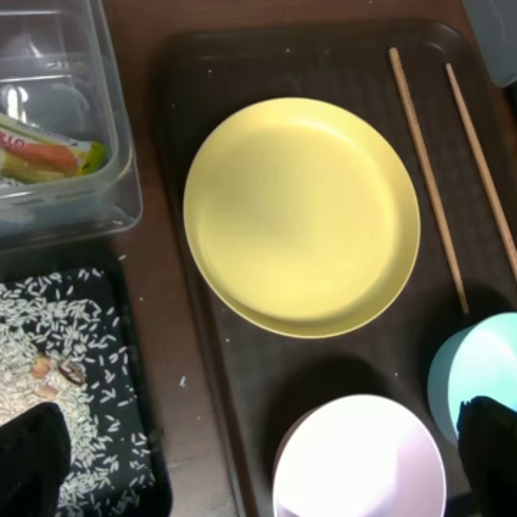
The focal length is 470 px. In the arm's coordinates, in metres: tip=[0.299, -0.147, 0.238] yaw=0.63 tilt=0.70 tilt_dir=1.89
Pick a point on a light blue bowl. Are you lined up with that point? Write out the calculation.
Light blue bowl: at (506, 359)
Where the gripper would land if lowered straight down: (169, 375)
Offset right in the image ≈ 0.269 m
Offset up in the image ≈ 0.012 m
Image right, in the arm's axes = (cos(yaw), sin(yaw)) = (cos(0.63), sin(0.63)) = (0.808, 0.589)
Image up, in the arm's axes = (-sin(yaw), cos(yaw)) = (-0.589, 0.808)
Move = offset right × image right + offset up × image up = 0.269 × (0.808, 0.589) + 0.012 × (-0.589, 0.808) = (0.210, 0.168) m
New position = tip + move = (0.299, -0.147) + (0.210, 0.168) = (0.509, 0.021) m
Distance to move = √(0.210² + 0.168²) = 0.269 m
Lined up (within 0.02 m)? 0.269 ≥ 0.02, so no
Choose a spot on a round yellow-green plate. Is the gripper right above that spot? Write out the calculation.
Round yellow-green plate: at (302, 207)
Where the gripper would land if lowered straight down: (169, 375)
Offset right in the image ≈ 0.096 m
Offset up in the image ≈ 0.128 m
Image right, in the arm's axes = (cos(yaw), sin(yaw)) = (cos(0.63), sin(0.63)) = (0.808, 0.589)
Image up, in the arm's axes = (-sin(yaw), cos(yaw)) = (-0.589, 0.808)
Move = offset right × image right + offset up × image up = 0.096 × (0.808, 0.589) + 0.128 × (-0.589, 0.808) = (0.002, 0.160) m
New position = tip + move = (0.299, -0.147) + (0.002, 0.160) = (0.301, 0.013) m
Distance to move = √(0.002² + 0.160²) = 0.160 m
Lined up (within 0.02 m)? 0.160 ≥ 0.02, so no
